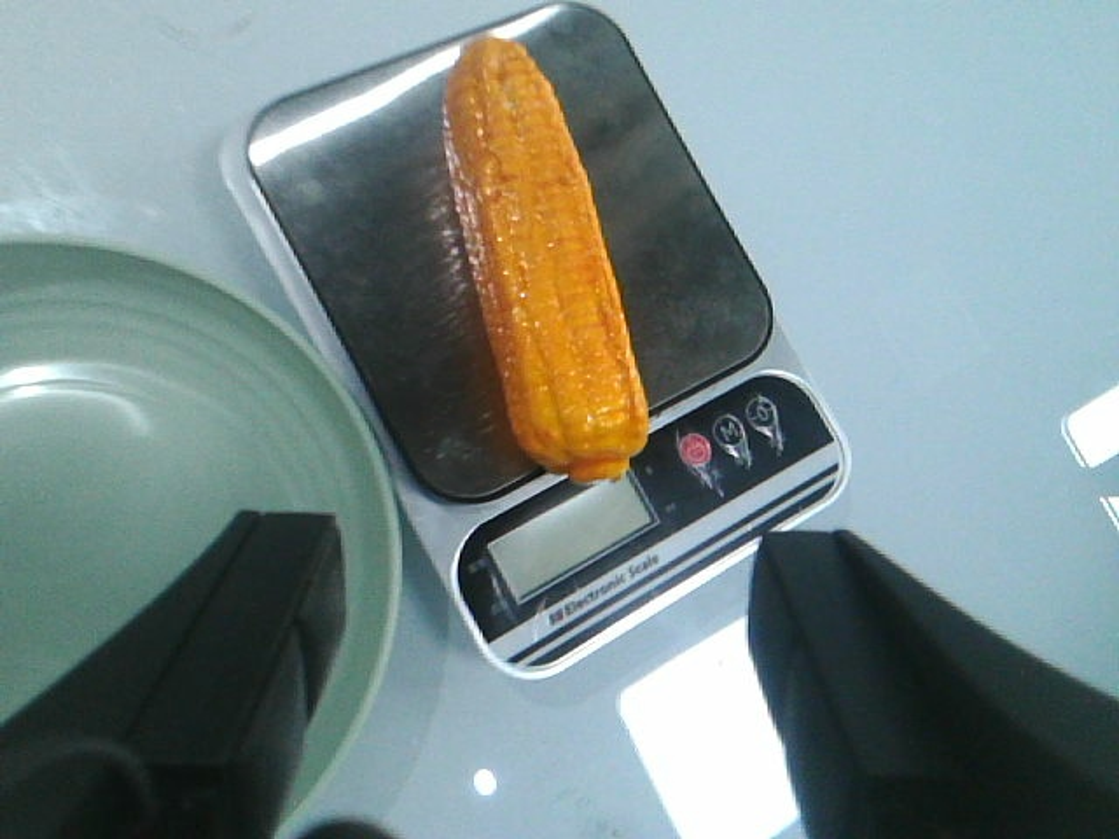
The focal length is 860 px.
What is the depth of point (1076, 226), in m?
0.381
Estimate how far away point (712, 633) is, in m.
0.302
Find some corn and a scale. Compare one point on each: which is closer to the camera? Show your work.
Corn: pixel (546, 284), depth ≈ 23.5 cm
Scale: pixel (549, 563), depth ≈ 27.0 cm
Depths: 23.5 < 27.0
Closer: corn
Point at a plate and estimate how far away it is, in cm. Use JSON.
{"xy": [165, 409], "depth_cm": 26.9}
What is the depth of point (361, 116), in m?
0.273
